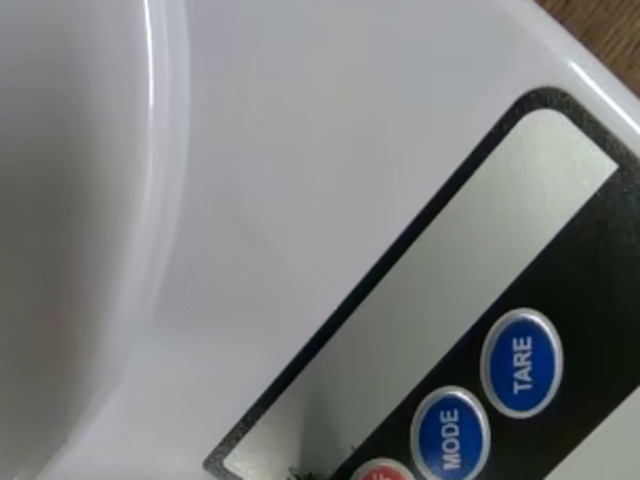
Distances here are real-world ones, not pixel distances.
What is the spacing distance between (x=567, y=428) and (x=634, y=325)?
0.056 ft

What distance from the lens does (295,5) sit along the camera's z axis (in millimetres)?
84

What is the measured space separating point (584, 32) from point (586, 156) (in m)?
0.027

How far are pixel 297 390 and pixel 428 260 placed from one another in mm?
25

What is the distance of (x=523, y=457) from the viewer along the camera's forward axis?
9.4 cm

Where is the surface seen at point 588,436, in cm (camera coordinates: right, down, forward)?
(3.8, 2.8, 9.3)

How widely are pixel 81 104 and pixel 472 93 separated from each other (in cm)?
4.6

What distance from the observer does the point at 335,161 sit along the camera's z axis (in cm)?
8.7

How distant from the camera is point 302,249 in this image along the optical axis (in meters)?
0.089

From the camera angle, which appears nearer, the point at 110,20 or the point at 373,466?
the point at 110,20

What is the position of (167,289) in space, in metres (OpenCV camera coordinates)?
(-0.020, 0.006, 0.089)

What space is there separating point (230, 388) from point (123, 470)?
20 millimetres

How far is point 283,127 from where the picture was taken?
0.283 feet

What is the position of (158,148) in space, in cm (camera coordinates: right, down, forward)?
(-1.8, -1.0, 8.0)

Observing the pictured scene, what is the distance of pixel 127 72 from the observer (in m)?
0.076

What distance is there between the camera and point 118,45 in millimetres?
75

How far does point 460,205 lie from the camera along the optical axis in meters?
0.087

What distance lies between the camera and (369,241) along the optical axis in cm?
8.8
